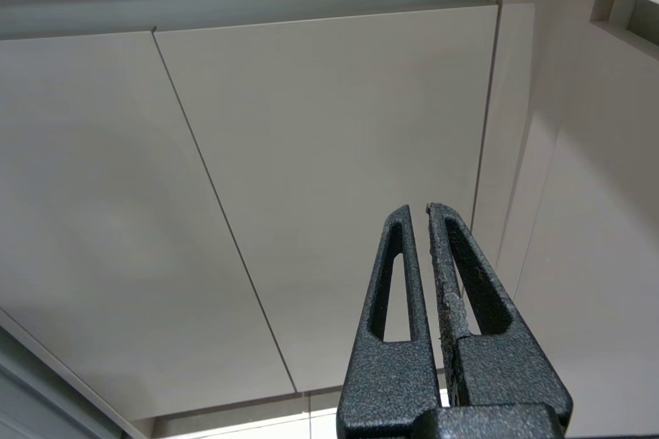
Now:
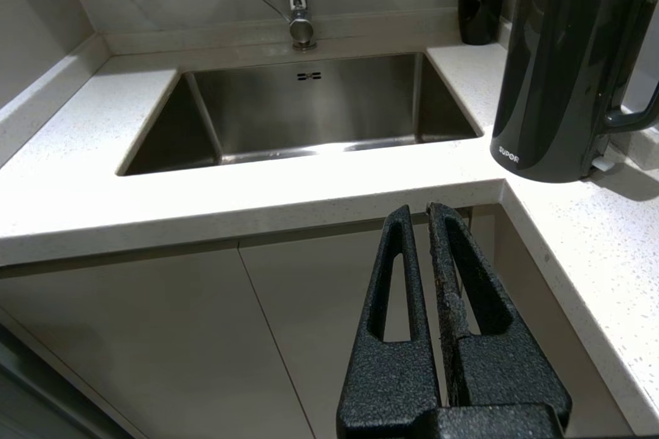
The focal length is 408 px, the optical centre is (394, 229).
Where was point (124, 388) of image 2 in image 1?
[100, 340]
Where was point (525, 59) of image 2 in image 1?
out of view
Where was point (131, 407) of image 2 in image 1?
[109, 370]
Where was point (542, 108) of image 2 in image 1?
out of view
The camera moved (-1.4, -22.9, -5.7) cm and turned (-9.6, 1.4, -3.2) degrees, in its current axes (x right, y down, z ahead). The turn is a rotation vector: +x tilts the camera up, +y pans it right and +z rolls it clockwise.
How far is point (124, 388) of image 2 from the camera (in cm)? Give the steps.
Same point in image 1: (100, 340)
Lens distortion: small
Corrected for the turn = (100, 340) rotated by (9.6, -1.4, 3.2) degrees = (89, 254)
Disparity in y = 254 − 388 = -134 px
Pixels from centre = 254 − 229 = 25 px
Depth = (focal length × move down − pixels from centre × move ahead) ÷ disparity = (408 × (-22.9) − 25 × (-5.7)) ÷ (-134) = (-9343.2 − (-142.5)) ÷ (-134) = -9200.7 ÷ (-134) = 68.7 cm
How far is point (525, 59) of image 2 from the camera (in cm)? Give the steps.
Same point in image 1: out of view, so can't triangulate
Estimated depth ≈ 43.0 cm
